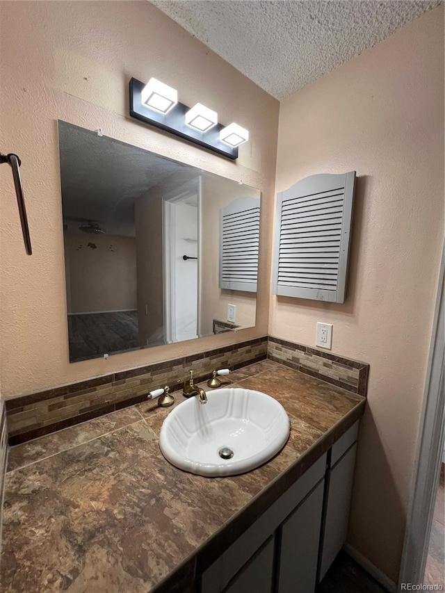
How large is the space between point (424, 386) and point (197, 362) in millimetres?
954

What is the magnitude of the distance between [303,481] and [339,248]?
0.94 metres

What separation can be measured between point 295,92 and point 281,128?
0.57 feet

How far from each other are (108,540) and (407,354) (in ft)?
3.78

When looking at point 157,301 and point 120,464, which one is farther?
point 157,301

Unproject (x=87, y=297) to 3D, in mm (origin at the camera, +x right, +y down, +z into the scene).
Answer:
(-491, 5, 888)

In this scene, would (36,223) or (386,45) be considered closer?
(36,223)

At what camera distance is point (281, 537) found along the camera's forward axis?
77cm

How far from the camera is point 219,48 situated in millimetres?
1087

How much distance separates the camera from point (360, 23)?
3.15 ft

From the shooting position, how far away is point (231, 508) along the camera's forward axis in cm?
59

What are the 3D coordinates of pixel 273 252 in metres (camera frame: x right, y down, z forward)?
(0.30, -0.27, 1.46)

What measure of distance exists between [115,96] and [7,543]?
4.18ft

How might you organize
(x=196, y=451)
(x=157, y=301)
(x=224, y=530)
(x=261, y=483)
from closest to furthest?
(x=224, y=530)
(x=261, y=483)
(x=196, y=451)
(x=157, y=301)

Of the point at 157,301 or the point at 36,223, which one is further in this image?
the point at 157,301

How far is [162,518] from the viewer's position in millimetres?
560

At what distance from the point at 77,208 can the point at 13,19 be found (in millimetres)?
509

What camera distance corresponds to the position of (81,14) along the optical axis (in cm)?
79

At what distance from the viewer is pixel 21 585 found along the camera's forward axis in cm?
43

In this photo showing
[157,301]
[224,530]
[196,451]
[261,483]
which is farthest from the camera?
[157,301]

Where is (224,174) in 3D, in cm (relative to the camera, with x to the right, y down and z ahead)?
(1, -61, 123)

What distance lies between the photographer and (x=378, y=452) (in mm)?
1116

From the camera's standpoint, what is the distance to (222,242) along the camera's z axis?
1312 millimetres
